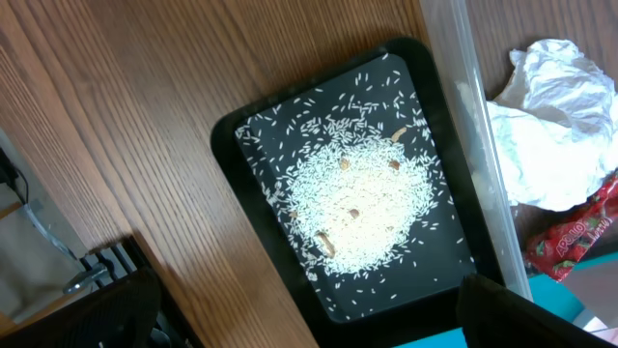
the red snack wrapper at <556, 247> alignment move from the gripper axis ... right by 22.0 centimeters, down by 11.2 centimeters
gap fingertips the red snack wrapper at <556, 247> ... 28.9 centimeters
